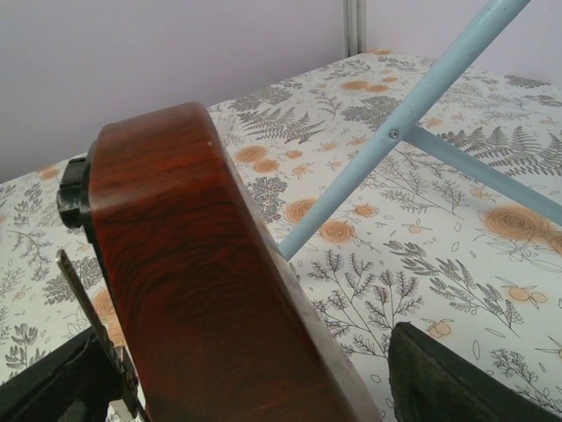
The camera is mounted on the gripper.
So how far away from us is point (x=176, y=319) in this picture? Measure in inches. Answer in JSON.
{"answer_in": 2.8}
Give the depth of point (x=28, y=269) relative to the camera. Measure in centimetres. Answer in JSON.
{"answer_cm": 35.6}
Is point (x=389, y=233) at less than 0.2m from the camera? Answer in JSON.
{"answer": false}
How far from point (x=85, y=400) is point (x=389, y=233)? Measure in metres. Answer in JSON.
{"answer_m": 0.287}
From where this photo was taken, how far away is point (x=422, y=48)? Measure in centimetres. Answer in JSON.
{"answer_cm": 66.1}
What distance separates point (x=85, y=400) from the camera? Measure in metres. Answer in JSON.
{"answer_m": 0.078}
